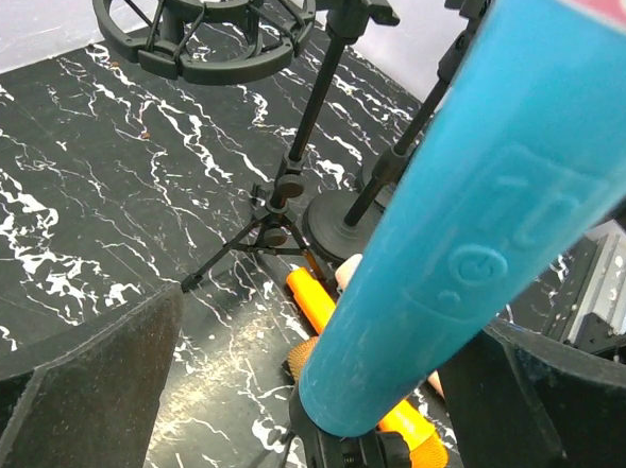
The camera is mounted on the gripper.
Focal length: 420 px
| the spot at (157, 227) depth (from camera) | 45.3 centimetres |
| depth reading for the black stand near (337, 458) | 13.9 centimetres |
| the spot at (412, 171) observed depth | 7.9 centimetres |
